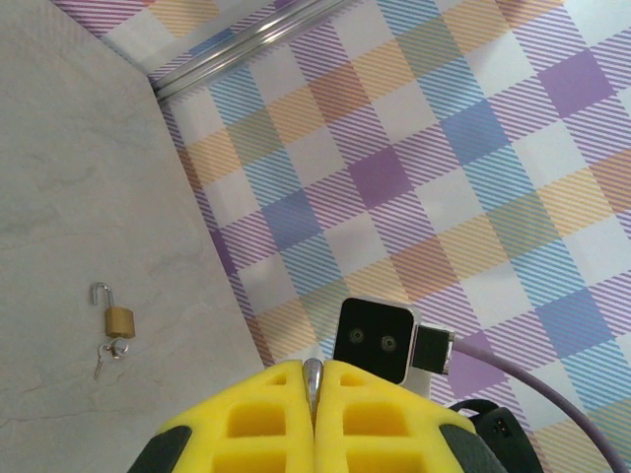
Tell me the distance between the spot at (160, 372) and the spot at (472, 431). Answer in m. Return JSON. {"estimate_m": 0.362}
what depth is the spot at (326, 147) at
Answer in m. Return JSON. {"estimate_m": 0.707}
Who's farther from the camera here, the spot at (524, 60) or the spot at (438, 408)? Return JSON. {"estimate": "spot at (524, 60)"}
is the camera less than 1 metre away from the spot at (188, 88)
Return JSON. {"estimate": true}
Is the spot at (160, 372) nearer than 0.2 metres to the camera or not? Return JSON. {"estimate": false}
distance from camera to the spot at (279, 210), in m? Return JSON. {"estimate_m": 0.716}
the depth at the spot at (472, 431), in m? Return JSON. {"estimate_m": 0.062}
